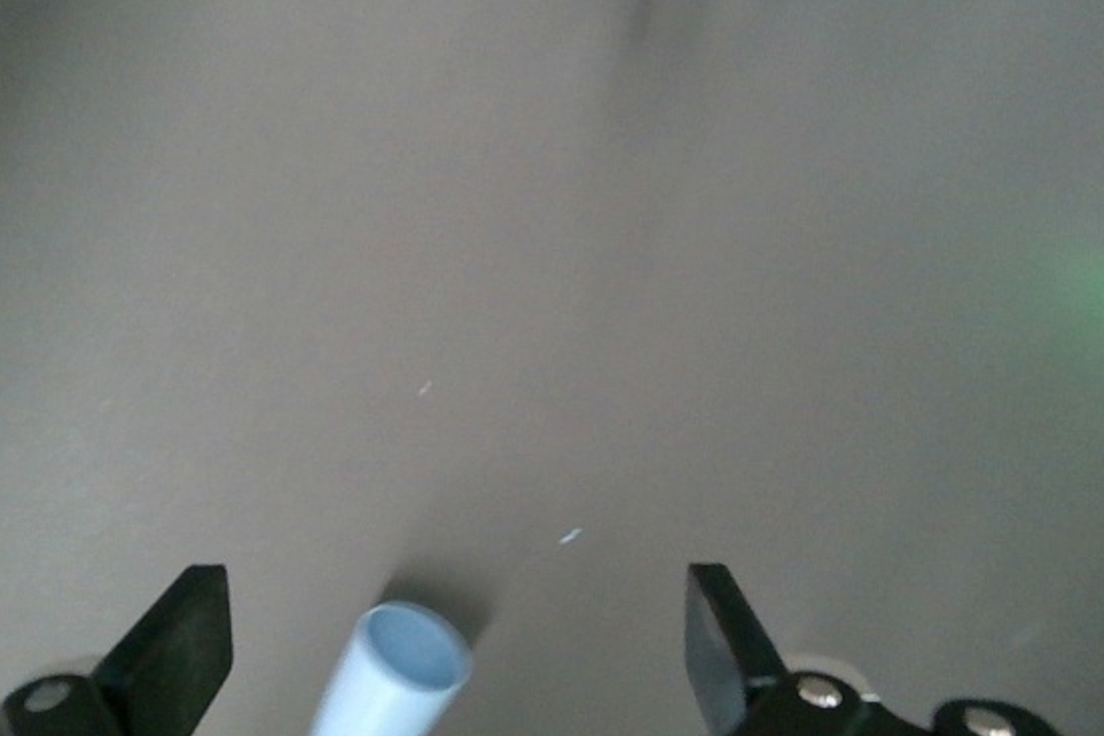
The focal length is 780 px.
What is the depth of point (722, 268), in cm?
54.0
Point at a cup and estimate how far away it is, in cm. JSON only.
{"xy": [405, 660], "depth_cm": 52.5}
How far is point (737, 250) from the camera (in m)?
0.539
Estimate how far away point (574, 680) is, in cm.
58.0
